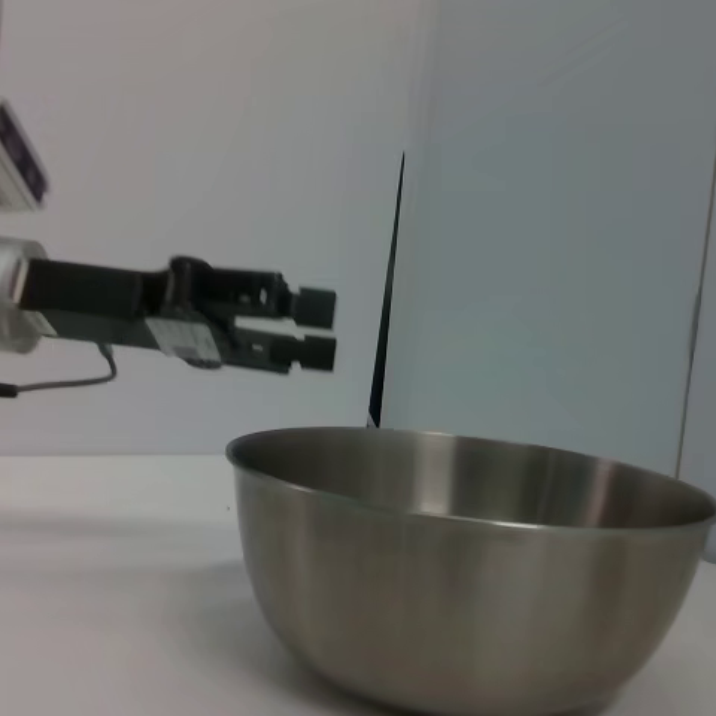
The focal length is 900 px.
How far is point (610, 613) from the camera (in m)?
0.34
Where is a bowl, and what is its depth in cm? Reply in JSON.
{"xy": [443, 573], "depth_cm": 32.0}
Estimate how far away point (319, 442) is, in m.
0.49
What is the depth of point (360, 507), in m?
0.32
